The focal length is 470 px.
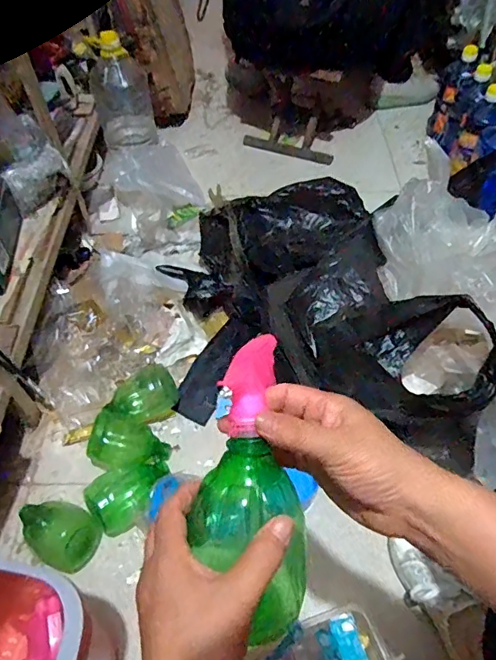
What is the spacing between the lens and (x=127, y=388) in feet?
2.85

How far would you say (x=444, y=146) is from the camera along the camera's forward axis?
50.88 inches

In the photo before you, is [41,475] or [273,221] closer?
[41,475]

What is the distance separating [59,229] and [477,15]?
1.23 meters

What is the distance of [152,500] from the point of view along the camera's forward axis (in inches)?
28.69

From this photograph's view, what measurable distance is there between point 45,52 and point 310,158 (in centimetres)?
74.0

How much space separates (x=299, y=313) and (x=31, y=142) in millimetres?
724

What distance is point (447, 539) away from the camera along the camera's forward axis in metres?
0.28

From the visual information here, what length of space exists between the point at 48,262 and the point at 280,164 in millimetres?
759

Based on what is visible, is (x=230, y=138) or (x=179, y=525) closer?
(x=179, y=525)

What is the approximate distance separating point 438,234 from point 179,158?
36.32 inches

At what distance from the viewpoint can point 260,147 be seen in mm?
1421

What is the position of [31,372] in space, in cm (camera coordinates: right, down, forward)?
(-38.7, 7.7, 84.6)

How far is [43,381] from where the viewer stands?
2.972 feet

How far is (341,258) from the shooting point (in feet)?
2.17

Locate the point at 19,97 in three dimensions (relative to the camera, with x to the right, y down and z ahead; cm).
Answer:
(-46.4, -47.4, 96.1)

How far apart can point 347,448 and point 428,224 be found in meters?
0.47

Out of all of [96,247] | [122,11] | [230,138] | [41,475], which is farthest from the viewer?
[230,138]

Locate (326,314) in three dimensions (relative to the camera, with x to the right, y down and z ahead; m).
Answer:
(0.106, -0.021, 0.642)

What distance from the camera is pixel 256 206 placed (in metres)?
1.21

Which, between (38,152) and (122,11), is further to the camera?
(122,11)

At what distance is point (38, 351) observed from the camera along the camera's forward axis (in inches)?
36.66

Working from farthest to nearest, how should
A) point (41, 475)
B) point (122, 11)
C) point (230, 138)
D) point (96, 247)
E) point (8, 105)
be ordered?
point (230, 138)
point (122, 11)
point (96, 247)
point (8, 105)
point (41, 475)
